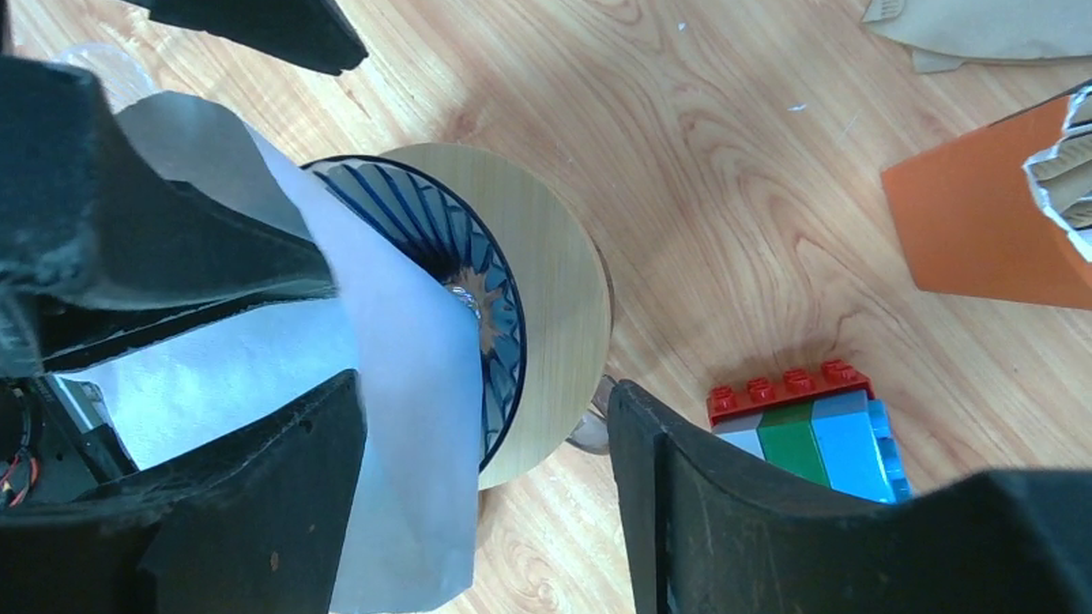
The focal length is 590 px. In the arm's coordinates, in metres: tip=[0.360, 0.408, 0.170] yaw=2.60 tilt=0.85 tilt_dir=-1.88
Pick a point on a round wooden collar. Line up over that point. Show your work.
Round wooden collar: pixel (545, 241)
Going straight down, the gripper lands at: (485, 384)
Error right in the picture ≈ 0.007 m
Error up in the picture ≈ 0.039 m
Picture right, in the arm's axes = (cos(yaw), sin(yaw)) = (cos(2.60), sin(2.60)) = (-0.857, 0.516)
Picture up, in the arm's axes = (-sin(yaw), cos(yaw)) = (-0.516, -0.857)
Move = error right × picture right + error up × picture up = 0.007 × (-0.857, 0.516) + 0.039 × (-0.516, -0.857) = (-0.026, -0.030) m
Goal = tip + move = (0.360, 0.408) + (-0.026, -0.030) = (0.334, 0.378) m
Distance to move = √((-0.026)² + (-0.030)²) = 0.040 m
Lined up already (within 0.02 m)? 0.040 ≥ 0.02, so no
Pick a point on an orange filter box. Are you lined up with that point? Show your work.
Orange filter box: pixel (985, 245)
Going straight down, the gripper lands at: (485, 384)
Error right in the picture ≈ 0.139 m
Error up in the picture ≈ 0.037 m
Picture right, in the arm's axes = (cos(yaw), sin(yaw)) = (cos(2.60), sin(2.60)) = (-0.857, 0.516)
Picture up, in the arm's axes = (-sin(yaw), cos(yaw)) = (-0.516, -0.857)
Move = error right × picture right + error up × picture up = 0.139 × (-0.857, 0.516) + 0.037 × (-0.516, -0.857) = (-0.138, 0.040) m
Goal = tip + move = (0.360, 0.408) + (-0.138, 0.040) = (0.222, 0.448) m
Distance to move = √((-0.138)² + 0.040²) = 0.144 m
Lined up (within 0.02 m)? 0.144 ≥ 0.02, so no
